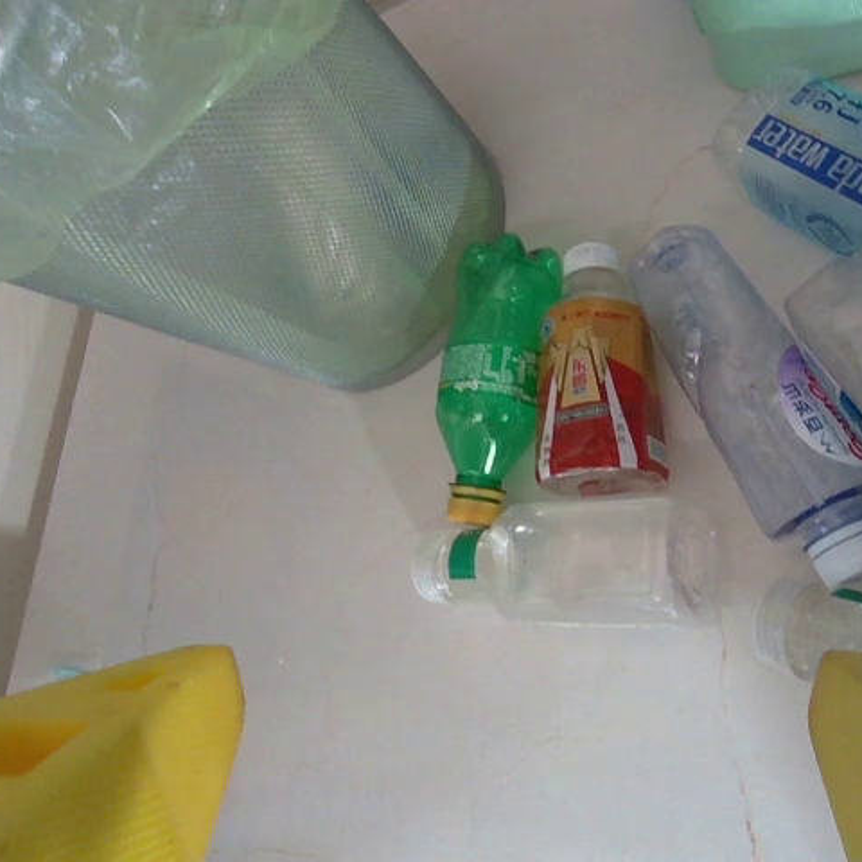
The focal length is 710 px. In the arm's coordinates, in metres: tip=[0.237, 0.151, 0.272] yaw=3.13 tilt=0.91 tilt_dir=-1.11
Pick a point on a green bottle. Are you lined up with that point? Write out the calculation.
Green bottle: pixel (494, 370)
Where the gripper would land, going straight down: (825, 669)
Error right in the image ≈ -0.139 m
Error up in the image ≈ 0.148 m
Image right, in the arm's axes = (cos(yaw), sin(yaw)) = (cos(3.13), sin(3.13)) = (-1.000, 0.012)
Image up, in the arm's axes = (-sin(yaw), cos(yaw)) = (-0.012, -1.000)
Move = error right × image right + error up × image up = -0.139 × (-1.000, 0.012) + 0.148 × (-0.012, -1.000) = (0.137, -0.150) m
Goal = tip + move = (0.237, 0.151) + (0.137, -0.150) = (0.374, 0.001) m
Distance to move = √(0.137² + (-0.150)²) = 0.203 m
Lined up (within 0.02 m)? 0.203 ≥ 0.02, so no
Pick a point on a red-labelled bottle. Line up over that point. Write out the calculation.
Red-labelled bottle: pixel (598, 376)
Where the gripper would land, going straight down: (825, 669)
Error right in the image ≈ -0.079 m
Error up in the image ≈ 0.133 m
Image right, in the arm's axes = (cos(yaw), sin(yaw)) = (cos(3.13), sin(3.13)) = (-1.000, 0.012)
Image up, in the arm's axes = (-sin(yaw), cos(yaw)) = (-0.012, -1.000)
Move = error right × image right + error up × image up = -0.079 × (-1.000, 0.012) + 0.133 × (-0.012, -1.000) = (0.077, -0.134) m
Goal = tip + move = (0.237, 0.151) + (0.077, -0.134) = (0.314, 0.017) m
Distance to move = √(0.077² + (-0.134)²) = 0.155 m
Lined up before the move (within 0.02 m)? 0.155 ≥ 0.02, so no
